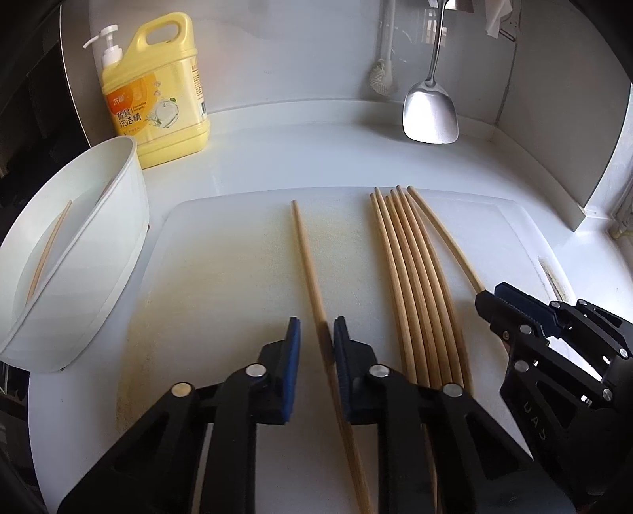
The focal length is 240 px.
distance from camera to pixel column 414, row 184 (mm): 235
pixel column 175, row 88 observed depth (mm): 202
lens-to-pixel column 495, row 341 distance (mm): 121
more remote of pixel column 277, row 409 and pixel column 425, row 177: pixel column 425, row 177
